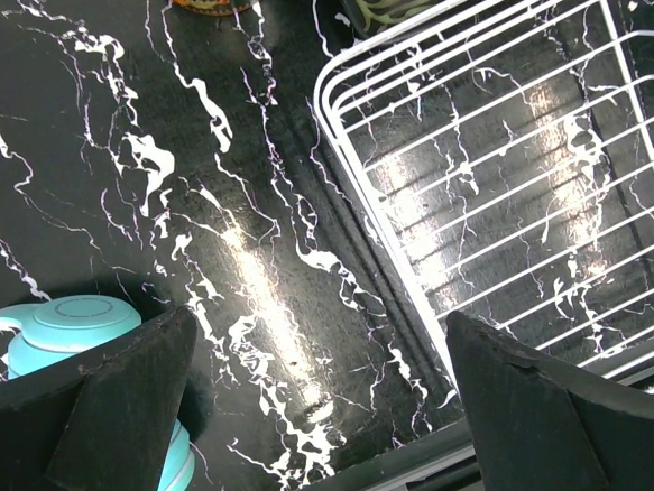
Tell me how far into the scene the point at <485, 351> sits, measured from the camera. I need it in centimeters. Number only.
=> 11.4
Am I right that the point at <629, 441> is closer to the camera than the point at <224, 474>, or not? (yes/no)
=> yes
What's the range from the camera to the point at <65, 68>? I need it in centimeters. Number only.
=> 29.7
